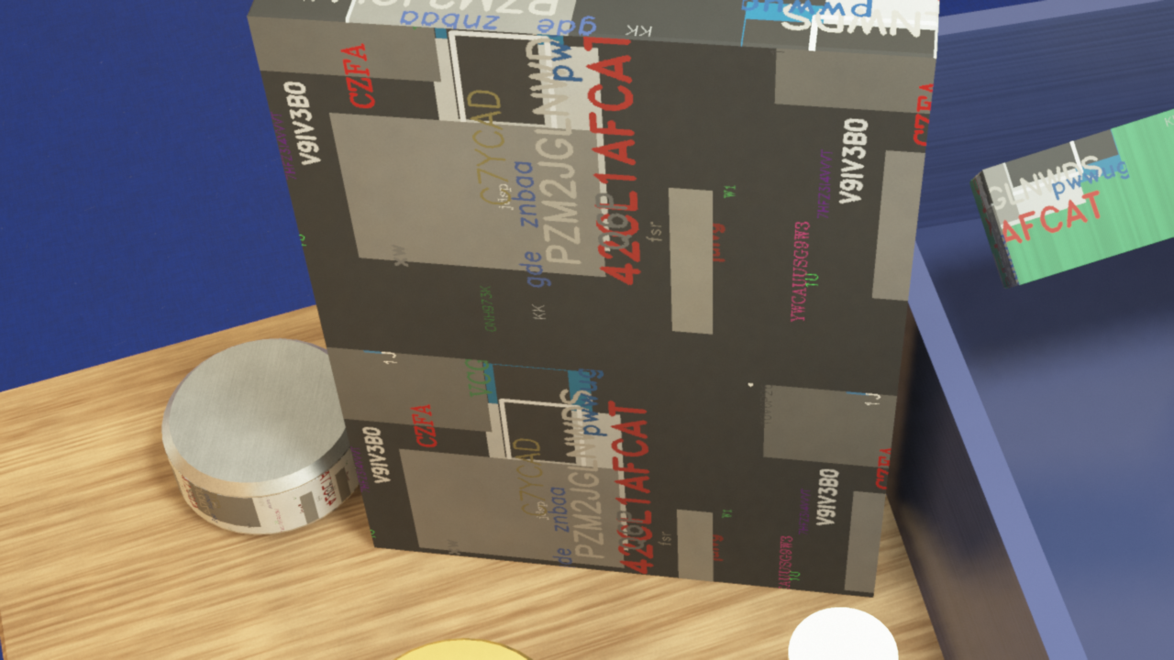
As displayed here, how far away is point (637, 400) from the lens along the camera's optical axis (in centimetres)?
67.6

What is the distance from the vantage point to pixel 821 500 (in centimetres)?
70.5

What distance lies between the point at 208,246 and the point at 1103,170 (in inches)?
64.78

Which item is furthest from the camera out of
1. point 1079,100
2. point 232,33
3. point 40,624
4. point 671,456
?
point 232,33

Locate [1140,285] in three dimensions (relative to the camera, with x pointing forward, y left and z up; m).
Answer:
(0.848, -0.251, 0.020)

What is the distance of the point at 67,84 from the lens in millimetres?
2427

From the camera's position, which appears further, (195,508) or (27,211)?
(27,211)

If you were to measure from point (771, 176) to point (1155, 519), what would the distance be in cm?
28.1

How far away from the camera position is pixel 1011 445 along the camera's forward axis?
79.2 cm

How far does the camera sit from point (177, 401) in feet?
2.593

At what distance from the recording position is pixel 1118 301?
0.843 m

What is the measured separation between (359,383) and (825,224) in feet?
0.644

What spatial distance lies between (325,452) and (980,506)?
0.898 ft

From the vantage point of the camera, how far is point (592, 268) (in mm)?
627

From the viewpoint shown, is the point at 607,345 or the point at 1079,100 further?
the point at 1079,100

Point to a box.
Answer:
(613, 270)

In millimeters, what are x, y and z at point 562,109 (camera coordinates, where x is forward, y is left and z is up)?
(574, 7, 68)

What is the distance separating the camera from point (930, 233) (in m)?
0.876
